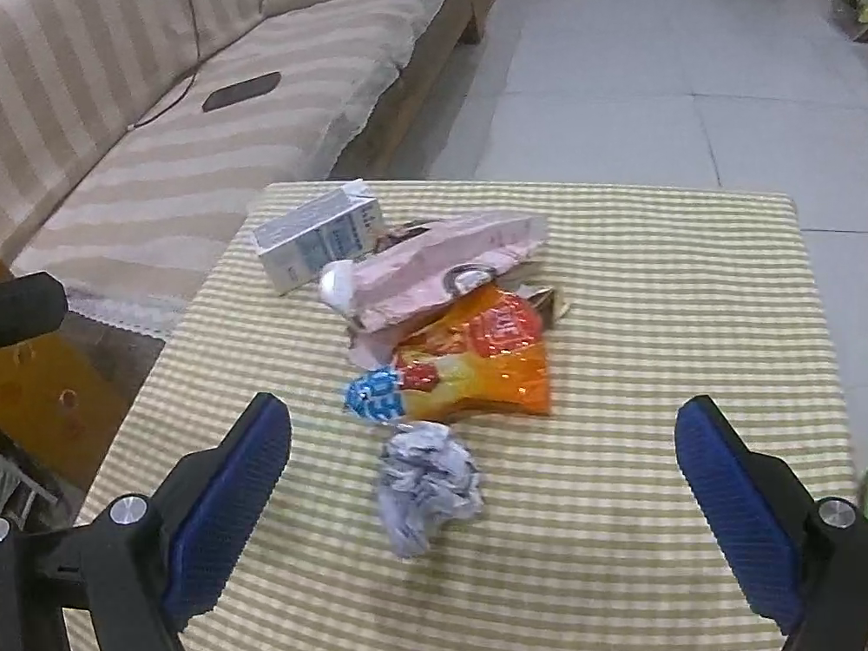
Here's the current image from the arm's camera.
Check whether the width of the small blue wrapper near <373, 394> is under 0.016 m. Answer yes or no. No
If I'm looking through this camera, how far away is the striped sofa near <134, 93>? ~0.976 m
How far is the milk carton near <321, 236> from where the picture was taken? ~0.422 m
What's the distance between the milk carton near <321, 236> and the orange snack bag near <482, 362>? ~0.188 m
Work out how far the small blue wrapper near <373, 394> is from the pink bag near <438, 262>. ~0.092 m
